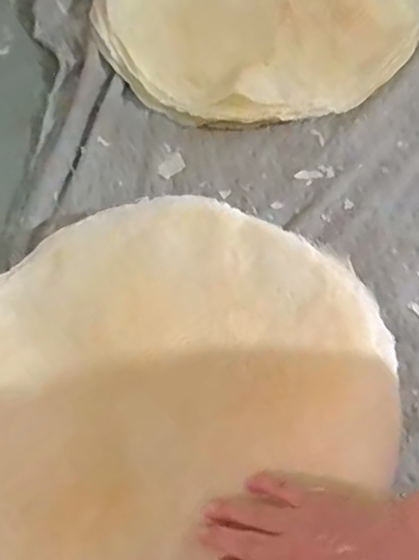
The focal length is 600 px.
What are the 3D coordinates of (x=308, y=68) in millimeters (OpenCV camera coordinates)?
(116, -248, 701)

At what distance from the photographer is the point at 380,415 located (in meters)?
0.477

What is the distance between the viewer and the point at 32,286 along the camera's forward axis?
54.3cm

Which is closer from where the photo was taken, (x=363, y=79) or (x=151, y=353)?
(x=151, y=353)

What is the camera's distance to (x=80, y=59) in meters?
0.724

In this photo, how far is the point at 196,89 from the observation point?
0.697 metres

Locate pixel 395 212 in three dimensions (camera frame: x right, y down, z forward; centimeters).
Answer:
(20.0, -7.2, 63.1)

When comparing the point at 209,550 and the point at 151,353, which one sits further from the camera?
the point at 151,353

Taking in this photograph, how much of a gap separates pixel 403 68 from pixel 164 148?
302mm

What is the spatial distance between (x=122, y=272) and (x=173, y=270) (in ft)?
0.149

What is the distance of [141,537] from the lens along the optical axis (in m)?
0.450

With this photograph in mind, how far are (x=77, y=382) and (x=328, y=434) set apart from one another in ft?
0.683

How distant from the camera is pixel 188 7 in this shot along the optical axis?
745mm

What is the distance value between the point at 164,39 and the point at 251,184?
216 millimetres

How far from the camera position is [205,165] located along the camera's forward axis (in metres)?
0.670

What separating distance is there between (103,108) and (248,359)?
36.0cm

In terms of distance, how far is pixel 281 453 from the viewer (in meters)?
0.478

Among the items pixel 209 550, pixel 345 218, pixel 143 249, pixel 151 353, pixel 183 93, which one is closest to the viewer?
pixel 209 550

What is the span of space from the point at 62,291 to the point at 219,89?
0.310m

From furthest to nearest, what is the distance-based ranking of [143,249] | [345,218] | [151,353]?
[345,218] > [143,249] > [151,353]

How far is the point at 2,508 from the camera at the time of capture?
1.483 ft

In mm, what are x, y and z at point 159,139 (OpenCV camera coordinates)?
(-56, -159, 687)

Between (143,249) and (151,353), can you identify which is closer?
(151,353)
